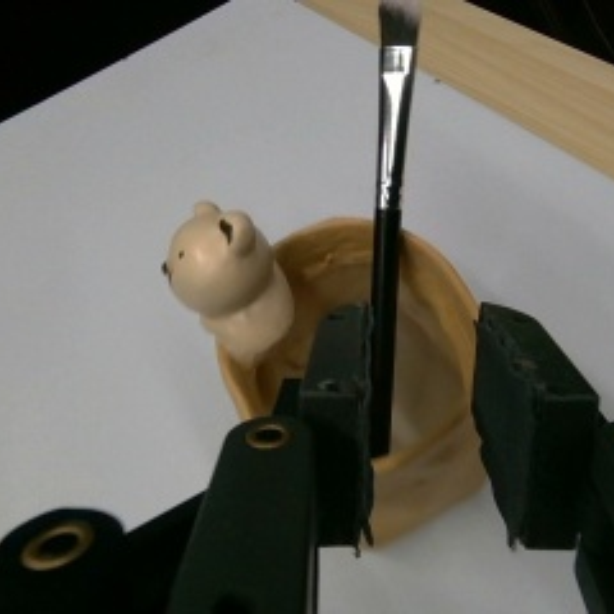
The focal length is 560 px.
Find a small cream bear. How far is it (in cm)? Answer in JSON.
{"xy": [223, 272], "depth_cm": 13.0}
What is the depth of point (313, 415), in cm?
7.4
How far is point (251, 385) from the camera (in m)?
0.14
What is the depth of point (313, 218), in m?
0.28
